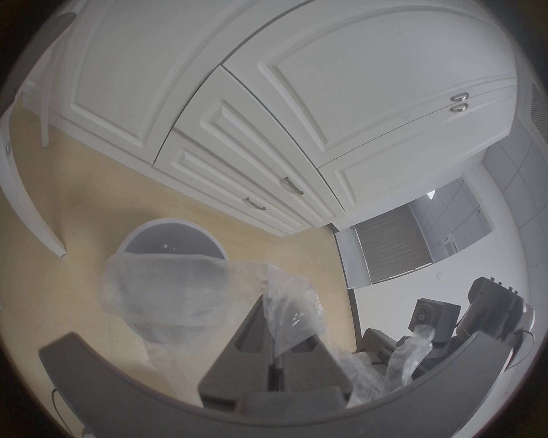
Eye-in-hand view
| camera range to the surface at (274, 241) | 909mm |
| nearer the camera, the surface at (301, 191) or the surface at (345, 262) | the surface at (301, 191) |
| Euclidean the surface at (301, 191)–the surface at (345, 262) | 2240mm |
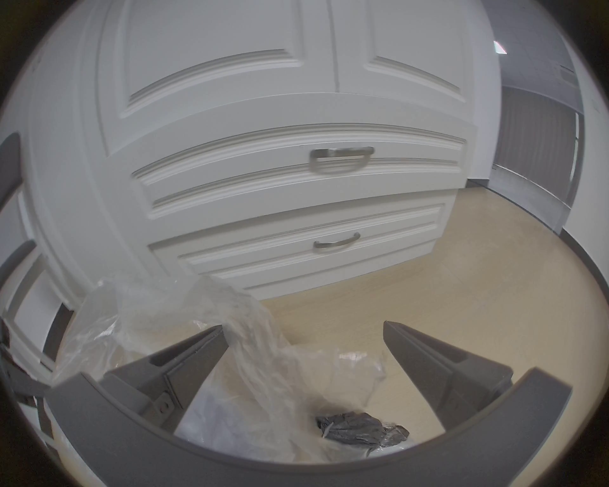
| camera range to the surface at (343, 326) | 365mm |
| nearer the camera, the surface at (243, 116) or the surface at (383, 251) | the surface at (243, 116) |
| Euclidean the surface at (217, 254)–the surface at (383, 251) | 410mm |
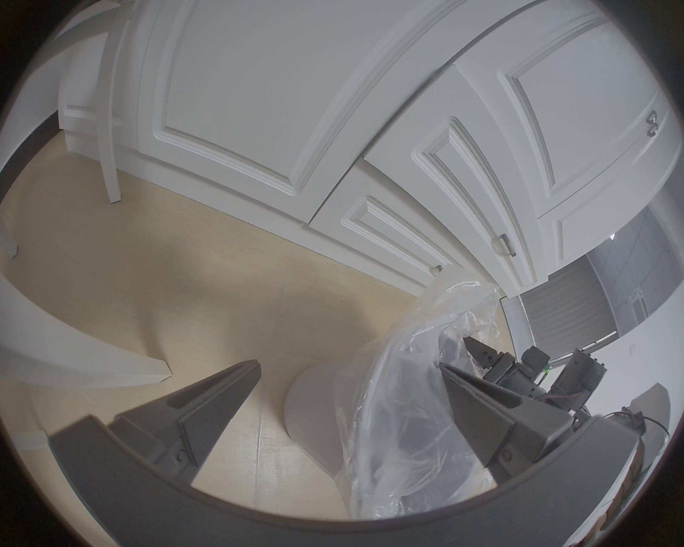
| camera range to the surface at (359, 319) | 456mm |
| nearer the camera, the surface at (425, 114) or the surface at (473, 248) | the surface at (425, 114) |
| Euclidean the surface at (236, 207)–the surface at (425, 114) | 381mm |
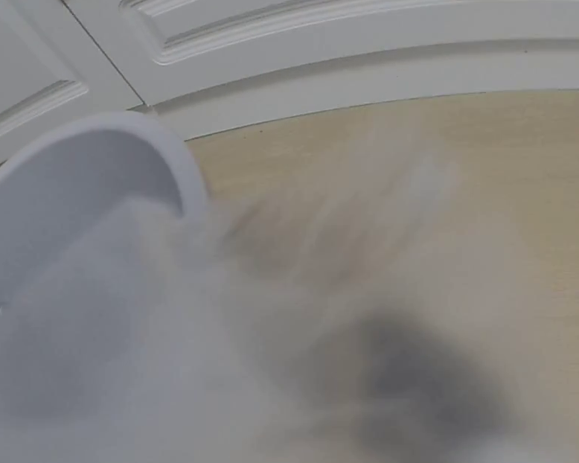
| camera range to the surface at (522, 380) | 263mm |
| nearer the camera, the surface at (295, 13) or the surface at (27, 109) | the surface at (295, 13) |
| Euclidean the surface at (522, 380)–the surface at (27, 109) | 653mm |
